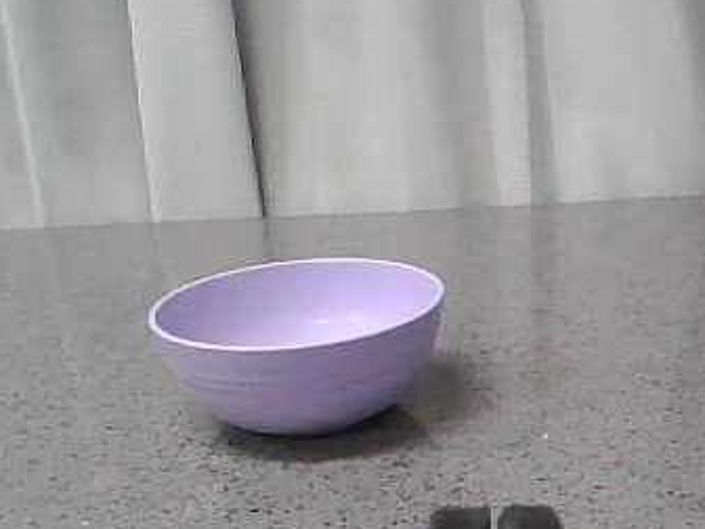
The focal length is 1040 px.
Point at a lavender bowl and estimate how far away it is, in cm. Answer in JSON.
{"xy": [294, 320], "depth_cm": 53.7}
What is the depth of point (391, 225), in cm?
86.4
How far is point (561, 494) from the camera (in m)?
0.415
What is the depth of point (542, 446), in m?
0.456
